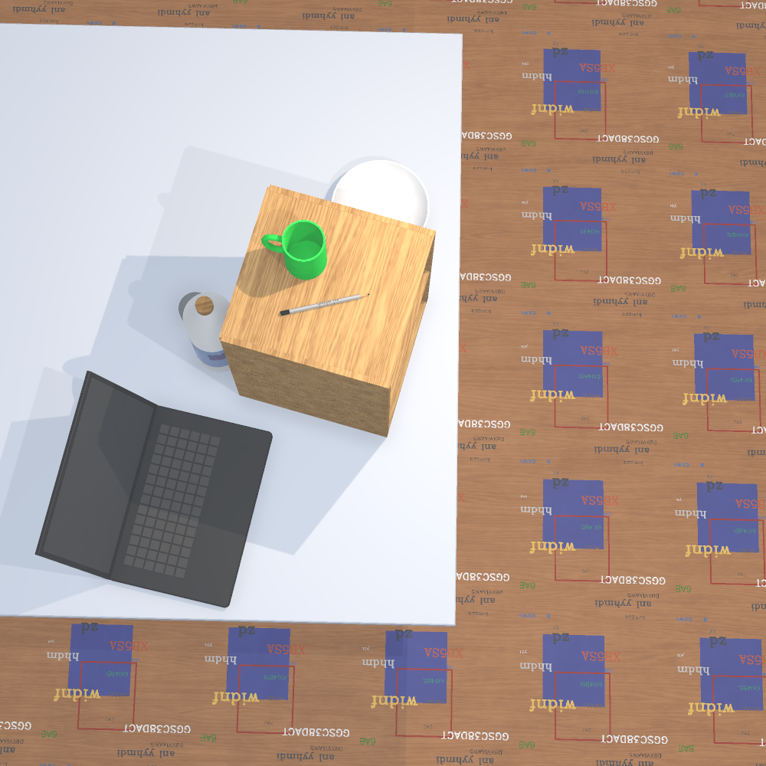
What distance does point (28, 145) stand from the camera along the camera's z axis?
10.698ft

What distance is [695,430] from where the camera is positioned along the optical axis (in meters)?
3.81

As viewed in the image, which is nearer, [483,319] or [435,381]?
[435,381]

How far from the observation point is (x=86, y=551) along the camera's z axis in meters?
3.01

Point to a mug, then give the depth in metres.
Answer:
(301, 249), 2.786 metres

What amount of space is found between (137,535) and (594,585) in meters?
1.12

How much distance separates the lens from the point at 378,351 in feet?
9.04

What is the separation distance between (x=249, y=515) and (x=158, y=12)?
1.48 m

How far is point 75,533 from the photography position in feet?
9.77

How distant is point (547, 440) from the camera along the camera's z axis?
3807mm

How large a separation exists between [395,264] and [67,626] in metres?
1.37

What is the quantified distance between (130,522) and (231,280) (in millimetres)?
487

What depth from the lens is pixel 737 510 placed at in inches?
148.63

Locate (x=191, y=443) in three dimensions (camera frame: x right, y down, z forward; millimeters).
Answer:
(-348, 111, 3122)

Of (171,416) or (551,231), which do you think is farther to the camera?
(551,231)

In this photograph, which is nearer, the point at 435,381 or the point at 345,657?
the point at 435,381

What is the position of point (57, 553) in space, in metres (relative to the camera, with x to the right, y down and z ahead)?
(-0.558, 0.292, 2.943)

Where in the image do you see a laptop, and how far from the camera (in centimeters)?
(154, 495), 310.1 centimeters

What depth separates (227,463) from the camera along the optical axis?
10.222 ft
